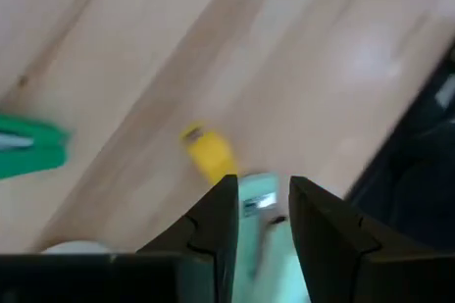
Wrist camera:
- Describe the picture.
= A blurry view past two dark gripper fingers shows a wooden surface with a small yellow object, a green object at the left, pale green items between the fingers and something black at the right.
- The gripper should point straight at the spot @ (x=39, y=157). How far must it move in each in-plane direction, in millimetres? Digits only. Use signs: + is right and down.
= [-88, -1]
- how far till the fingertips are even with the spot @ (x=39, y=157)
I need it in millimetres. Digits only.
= 20
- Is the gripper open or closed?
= It's open.
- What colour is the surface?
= The surface is a light wood brown.
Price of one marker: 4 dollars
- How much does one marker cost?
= One marker costs 4 dollars.
